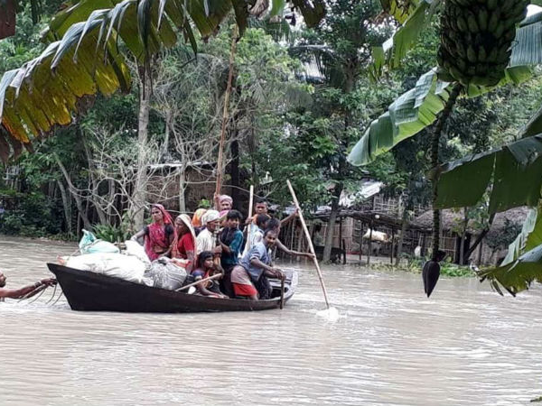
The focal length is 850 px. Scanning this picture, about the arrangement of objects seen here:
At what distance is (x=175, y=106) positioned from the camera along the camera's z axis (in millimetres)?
19169

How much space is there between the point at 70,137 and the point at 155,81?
363 centimetres

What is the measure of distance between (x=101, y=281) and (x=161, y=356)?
2.11m

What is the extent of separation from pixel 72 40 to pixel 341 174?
61.7 feet

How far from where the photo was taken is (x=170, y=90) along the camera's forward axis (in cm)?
1944

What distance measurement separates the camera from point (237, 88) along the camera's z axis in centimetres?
1961

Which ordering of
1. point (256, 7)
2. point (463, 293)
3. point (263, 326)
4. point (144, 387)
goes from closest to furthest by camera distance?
point (256, 7) < point (144, 387) < point (263, 326) < point (463, 293)

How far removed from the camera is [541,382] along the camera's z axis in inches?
314

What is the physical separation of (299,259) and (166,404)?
1817cm

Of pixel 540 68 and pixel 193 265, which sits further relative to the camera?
pixel 540 68

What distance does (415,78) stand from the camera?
19.9 meters

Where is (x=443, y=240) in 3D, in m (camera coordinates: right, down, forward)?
(5.40, 1.18, 27.09)

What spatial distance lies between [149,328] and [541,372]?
4059mm

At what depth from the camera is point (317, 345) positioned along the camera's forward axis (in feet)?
30.2

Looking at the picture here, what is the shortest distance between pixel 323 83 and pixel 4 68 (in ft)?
26.3

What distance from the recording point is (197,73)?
751 inches

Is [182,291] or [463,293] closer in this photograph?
[182,291]

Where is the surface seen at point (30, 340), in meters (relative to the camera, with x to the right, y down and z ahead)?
(-2.31, 1.32, 8.08)

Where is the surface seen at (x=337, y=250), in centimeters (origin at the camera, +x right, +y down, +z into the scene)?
(183, 131, 2360)

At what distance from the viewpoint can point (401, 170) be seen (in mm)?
21745

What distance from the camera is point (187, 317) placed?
10120mm

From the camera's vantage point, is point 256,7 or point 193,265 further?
point 193,265

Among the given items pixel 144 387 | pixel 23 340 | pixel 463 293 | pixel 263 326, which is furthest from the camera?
pixel 463 293
